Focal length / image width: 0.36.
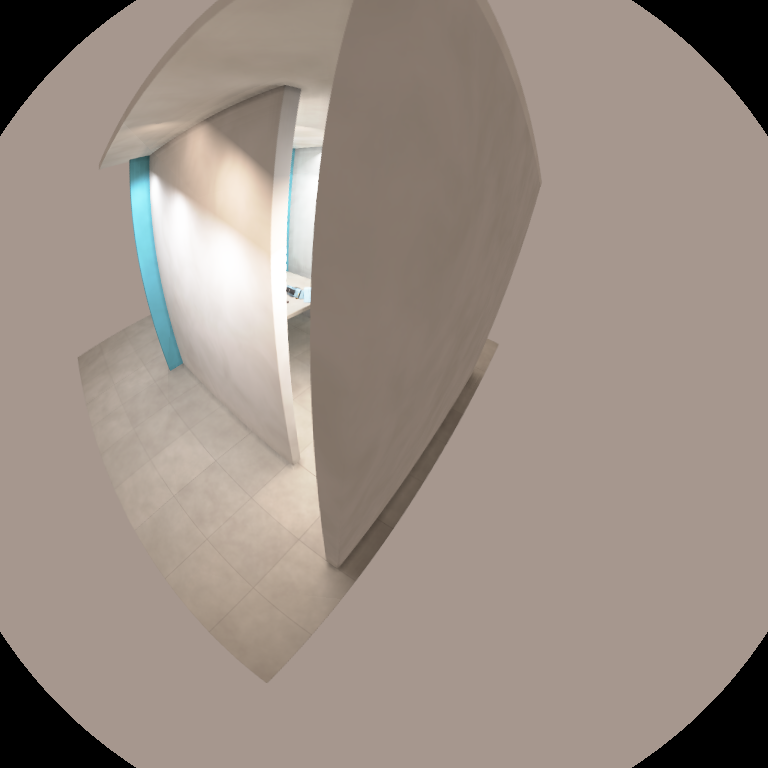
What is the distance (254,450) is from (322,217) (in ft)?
7.449

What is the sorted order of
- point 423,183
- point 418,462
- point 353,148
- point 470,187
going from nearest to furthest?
point 353,148 < point 423,183 < point 470,187 < point 418,462

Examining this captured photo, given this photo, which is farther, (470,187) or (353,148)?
(470,187)

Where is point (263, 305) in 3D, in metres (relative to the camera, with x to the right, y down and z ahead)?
(-0.598, -0.390, 1.240)

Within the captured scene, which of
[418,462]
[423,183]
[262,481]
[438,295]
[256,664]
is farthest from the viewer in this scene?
[418,462]

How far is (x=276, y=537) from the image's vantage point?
1660 millimetres

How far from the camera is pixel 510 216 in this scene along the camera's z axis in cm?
105.1

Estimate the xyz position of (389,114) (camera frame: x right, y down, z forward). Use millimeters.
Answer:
(6, -291, 196)

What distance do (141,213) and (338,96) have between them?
283.1 centimetres

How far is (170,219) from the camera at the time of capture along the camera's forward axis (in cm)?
140.6

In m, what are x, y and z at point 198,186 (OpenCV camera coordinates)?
(-1.087, -1.157, 1.057)

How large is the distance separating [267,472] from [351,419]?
1.880m

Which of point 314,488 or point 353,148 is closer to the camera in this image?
point 353,148

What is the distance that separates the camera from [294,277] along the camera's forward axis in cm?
326.9

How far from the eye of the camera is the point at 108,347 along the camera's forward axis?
271.1cm

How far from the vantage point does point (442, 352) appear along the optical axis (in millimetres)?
1003

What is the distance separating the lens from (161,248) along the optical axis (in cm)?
172.4

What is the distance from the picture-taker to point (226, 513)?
1.693m

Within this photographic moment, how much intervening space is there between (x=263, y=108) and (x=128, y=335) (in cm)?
429.6

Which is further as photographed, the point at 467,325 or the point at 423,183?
the point at 467,325

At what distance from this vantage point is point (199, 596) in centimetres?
116.6

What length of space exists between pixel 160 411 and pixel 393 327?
2.939 metres

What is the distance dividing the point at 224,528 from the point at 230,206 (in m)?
2.071
